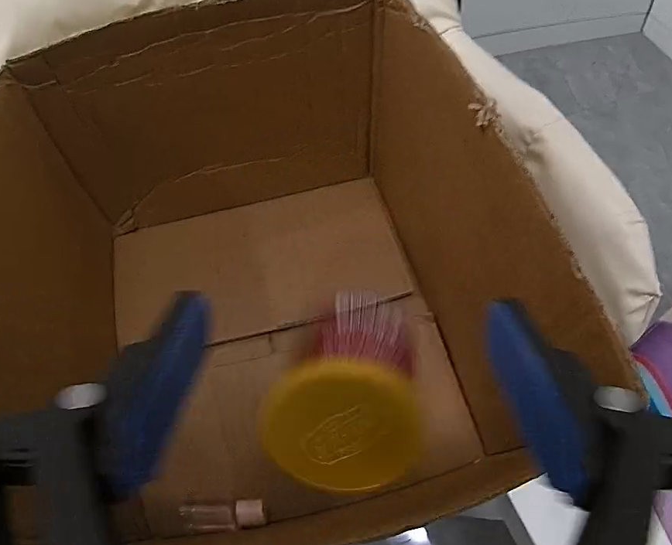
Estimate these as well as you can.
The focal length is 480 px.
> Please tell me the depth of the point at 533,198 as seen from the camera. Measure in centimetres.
19.0 cm
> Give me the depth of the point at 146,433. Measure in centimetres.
7.9 cm
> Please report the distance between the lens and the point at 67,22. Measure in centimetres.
35.1 cm
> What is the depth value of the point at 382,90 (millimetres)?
338 mm
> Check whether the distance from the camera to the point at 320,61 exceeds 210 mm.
yes
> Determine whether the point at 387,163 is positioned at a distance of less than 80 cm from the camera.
yes
